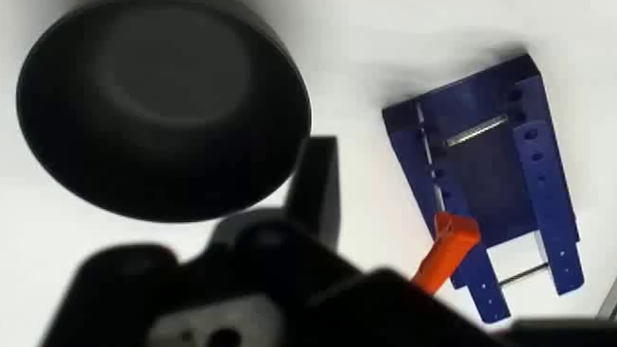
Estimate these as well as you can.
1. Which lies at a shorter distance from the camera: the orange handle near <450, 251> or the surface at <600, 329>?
the surface at <600, 329>
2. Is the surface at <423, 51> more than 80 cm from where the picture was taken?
nope
